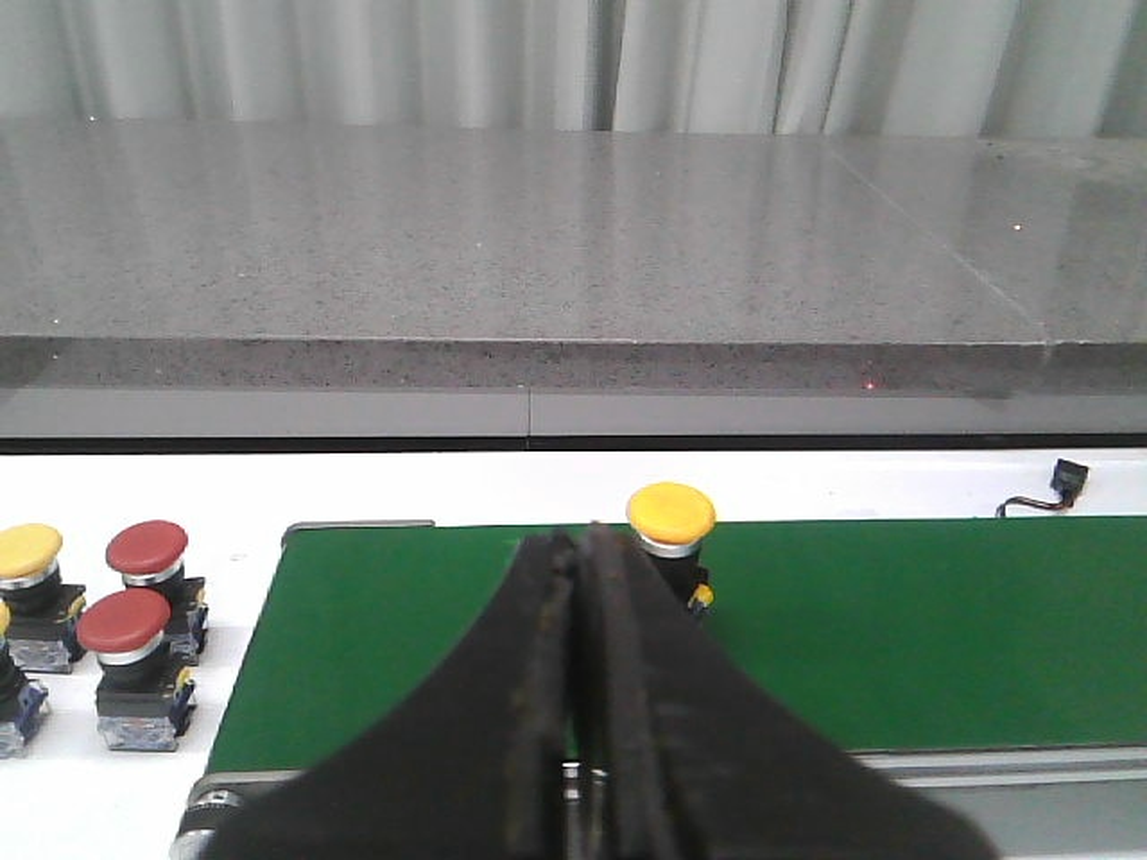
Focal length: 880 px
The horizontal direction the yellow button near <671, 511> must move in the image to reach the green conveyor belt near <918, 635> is right.
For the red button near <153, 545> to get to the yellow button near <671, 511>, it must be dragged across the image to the right.
